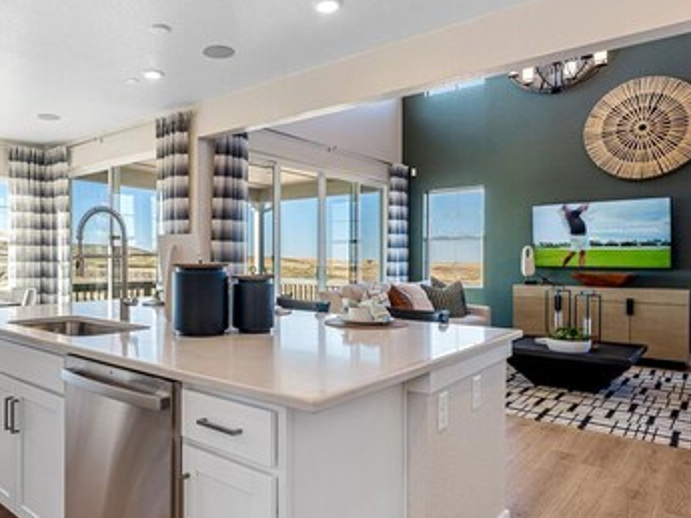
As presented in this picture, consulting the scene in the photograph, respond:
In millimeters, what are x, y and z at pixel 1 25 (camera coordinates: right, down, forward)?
(-2218, -1514, 3096)

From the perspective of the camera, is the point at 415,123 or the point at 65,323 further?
the point at 415,123

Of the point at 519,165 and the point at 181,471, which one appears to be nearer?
the point at 181,471

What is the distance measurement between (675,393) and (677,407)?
0.55 meters

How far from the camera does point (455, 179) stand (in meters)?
8.21

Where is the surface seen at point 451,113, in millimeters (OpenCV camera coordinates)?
(1452, -2131, 8237)

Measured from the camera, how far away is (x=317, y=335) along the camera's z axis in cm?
214

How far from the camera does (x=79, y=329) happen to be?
2465 millimetres

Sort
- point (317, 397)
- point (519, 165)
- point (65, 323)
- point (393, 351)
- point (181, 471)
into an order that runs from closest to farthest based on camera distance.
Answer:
1. point (317, 397)
2. point (181, 471)
3. point (393, 351)
4. point (65, 323)
5. point (519, 165)

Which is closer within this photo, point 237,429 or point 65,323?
point 237,429

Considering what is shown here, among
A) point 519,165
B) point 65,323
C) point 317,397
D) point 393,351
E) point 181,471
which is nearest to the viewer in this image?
point 317,397

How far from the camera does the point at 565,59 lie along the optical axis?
11.3ft

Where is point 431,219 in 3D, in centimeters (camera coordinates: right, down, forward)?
(121, -60, 848)

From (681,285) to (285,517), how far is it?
6.65 metres

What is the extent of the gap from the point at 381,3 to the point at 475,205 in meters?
5.11

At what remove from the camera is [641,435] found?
13.0ft

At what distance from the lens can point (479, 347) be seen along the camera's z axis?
2.03 metres

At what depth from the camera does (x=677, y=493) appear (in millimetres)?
3051

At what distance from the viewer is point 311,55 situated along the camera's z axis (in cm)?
407

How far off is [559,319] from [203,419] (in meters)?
6.14

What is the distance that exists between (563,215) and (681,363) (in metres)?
2.07

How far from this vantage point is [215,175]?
17.2ft

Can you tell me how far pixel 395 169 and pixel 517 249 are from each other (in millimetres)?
2044
